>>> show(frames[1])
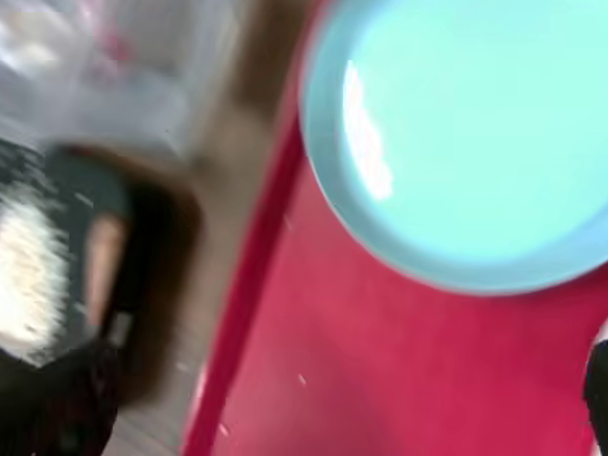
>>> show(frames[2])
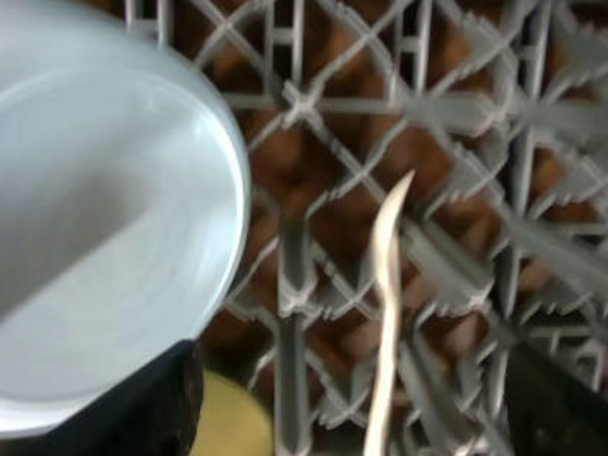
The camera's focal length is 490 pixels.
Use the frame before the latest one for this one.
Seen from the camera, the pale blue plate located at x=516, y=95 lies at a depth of 23.9 cm.
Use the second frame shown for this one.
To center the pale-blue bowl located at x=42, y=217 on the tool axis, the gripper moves 6.7 cm to the left and 2.2 cm up.
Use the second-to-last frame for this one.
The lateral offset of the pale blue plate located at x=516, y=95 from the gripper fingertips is 7.9 cm to the right.
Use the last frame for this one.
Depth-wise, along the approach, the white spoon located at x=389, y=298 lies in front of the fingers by 11.0 cm.
